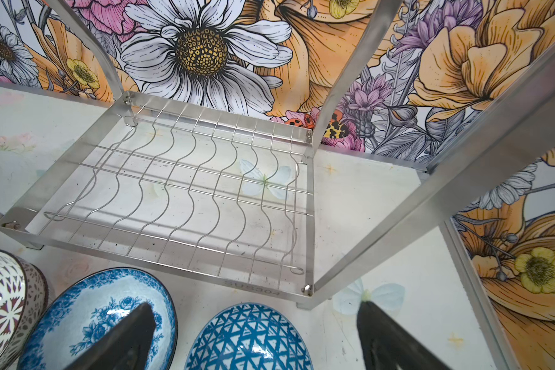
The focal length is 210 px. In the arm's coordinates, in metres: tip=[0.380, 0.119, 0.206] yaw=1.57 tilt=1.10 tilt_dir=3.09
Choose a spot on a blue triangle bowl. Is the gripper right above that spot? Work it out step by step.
Blue triangle bowl: at (250, 339)
Spot straight below the gripper: (239, 338)
Offset right in the picture ~ 0.011 m
Offset up in the picture ~ -0.001 m
Picture right, in the arm's axes = (cos(yaw), sin(yaw)) = (cos(1.57), sin(1.57)) = (0.001, 1.000)
Picture up, in the arm's axes = (-sin(yaw), cos(yaw)) = (-1.000, 0.001)
Move = offset right * picture right + offset up * picture up = 0.011 * (0.001, 1.000) + (-0.001) * (-1.000, 0.001) = (0.001, 0.011) m
Target = tip + move = (0.380, 0.119) + (0.001, 0.011) = (0.381, 0.130) m
Length of the move = sqrt(0.001**2 + 0.011**2) = 0.011 m
Lined up (within 0.02 m)? 0.011 < 0.02, so yes
